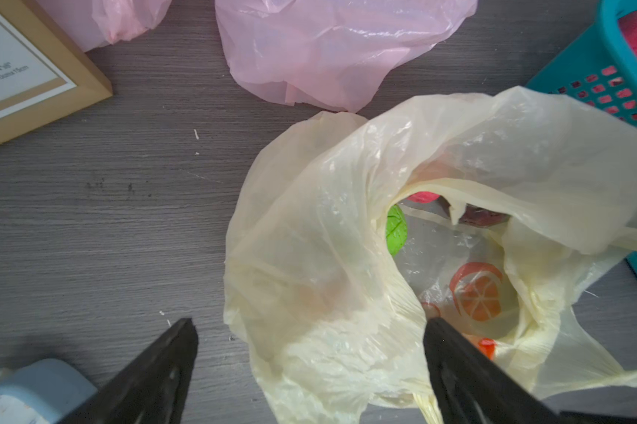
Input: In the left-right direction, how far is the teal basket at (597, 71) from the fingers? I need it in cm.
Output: Probably 25.6 centimeters right.
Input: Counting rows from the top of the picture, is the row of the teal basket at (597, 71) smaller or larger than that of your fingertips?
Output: The row number is smaller for the teal basket at (597, 71).
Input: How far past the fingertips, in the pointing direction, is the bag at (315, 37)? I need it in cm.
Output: Approximately 15.5 centimeters.
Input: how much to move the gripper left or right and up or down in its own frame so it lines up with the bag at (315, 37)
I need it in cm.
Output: Move 0.9 centimeters right and 10.3 centimeters up.
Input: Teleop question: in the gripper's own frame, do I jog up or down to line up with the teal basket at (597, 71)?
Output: It's up in the gripper's frame.
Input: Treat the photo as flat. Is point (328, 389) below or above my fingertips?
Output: In the photo, point (328, 389) is below the fingertips.
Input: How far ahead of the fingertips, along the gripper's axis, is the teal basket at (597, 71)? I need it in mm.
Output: About 176 millimeters.
